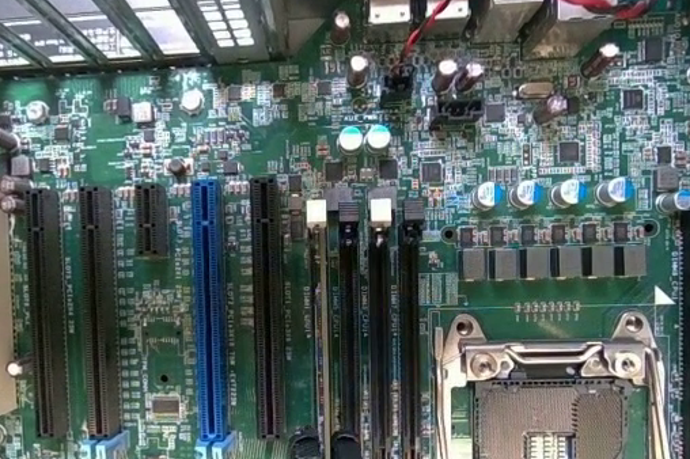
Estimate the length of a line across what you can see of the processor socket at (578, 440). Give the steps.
Real span: about 7.5 cm
Edge pixels: (436, 444), (668, 438)
Span in pixels = sqrt((668 - 436)^2 + (444 - 438)^2) = 232 px
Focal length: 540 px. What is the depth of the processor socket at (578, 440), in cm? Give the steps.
Depth = focal length * real span / span in pixels = 540 * 7.5 / 232 = 17.5 cm
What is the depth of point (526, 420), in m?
0.18
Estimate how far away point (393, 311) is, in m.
0.18
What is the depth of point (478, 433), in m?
0.18
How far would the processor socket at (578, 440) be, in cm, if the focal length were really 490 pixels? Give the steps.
Depth = focal length * real span / span in pixels = 490 * 7.5 / 232 = 15.8 cm
